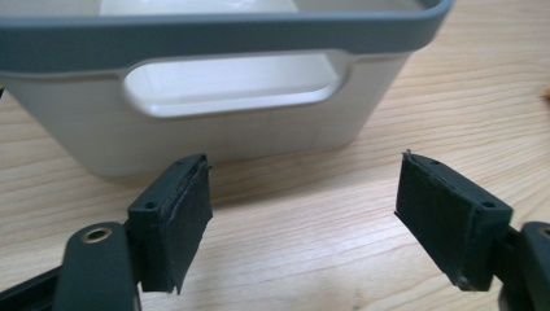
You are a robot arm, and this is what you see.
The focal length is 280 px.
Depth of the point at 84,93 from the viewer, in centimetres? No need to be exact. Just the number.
10

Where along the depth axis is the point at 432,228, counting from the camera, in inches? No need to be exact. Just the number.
3

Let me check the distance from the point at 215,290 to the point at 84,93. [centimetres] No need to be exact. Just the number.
9

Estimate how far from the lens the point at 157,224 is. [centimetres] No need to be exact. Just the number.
6

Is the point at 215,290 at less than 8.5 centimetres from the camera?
no

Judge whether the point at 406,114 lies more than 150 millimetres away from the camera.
yes

